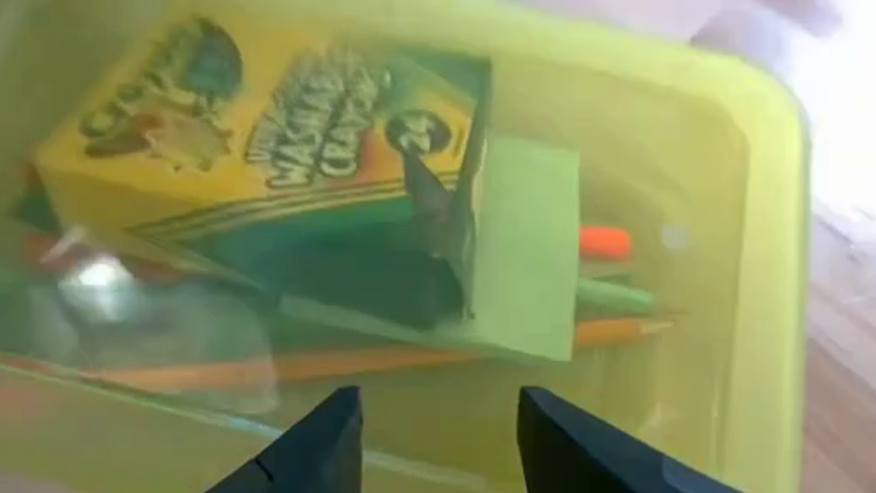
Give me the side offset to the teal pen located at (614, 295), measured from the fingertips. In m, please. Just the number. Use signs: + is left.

-0.058

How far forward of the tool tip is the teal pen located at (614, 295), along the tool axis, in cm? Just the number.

7.1

